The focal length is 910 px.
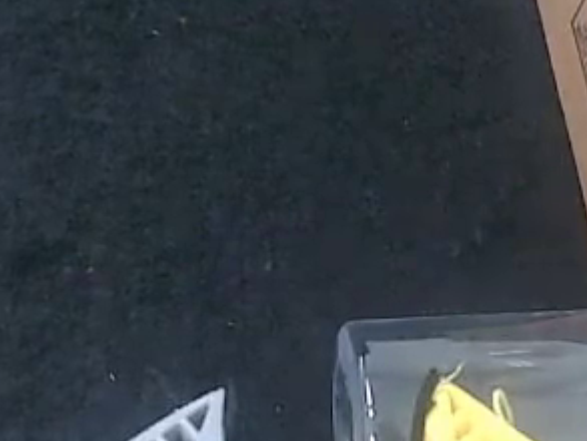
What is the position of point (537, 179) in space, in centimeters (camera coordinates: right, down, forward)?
(6.0, -1.0, 22.2)

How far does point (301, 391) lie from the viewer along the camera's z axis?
19.5 cm

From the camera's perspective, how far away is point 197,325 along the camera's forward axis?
0.202 meters

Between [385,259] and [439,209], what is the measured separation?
0.75 inches

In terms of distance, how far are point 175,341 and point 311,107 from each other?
6.9cm

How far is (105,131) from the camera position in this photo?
0.224 m

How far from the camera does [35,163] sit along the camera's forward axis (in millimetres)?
219

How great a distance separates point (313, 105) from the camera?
0.752 feet

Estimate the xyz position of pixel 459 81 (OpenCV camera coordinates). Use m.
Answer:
(0.042, -0.035, 0.234)

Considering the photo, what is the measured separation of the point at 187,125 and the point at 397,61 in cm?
5.6

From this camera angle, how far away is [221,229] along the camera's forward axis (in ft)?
0.698

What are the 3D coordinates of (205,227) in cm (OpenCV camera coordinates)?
(-2.0, 0.2, 21.3)

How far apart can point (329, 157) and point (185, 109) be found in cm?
3.8

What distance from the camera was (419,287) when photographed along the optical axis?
207 millimetres

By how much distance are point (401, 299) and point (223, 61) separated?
0.078m

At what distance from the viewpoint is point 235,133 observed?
22.6 centimetres

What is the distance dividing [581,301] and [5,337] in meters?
0.130

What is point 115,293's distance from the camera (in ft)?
0.670
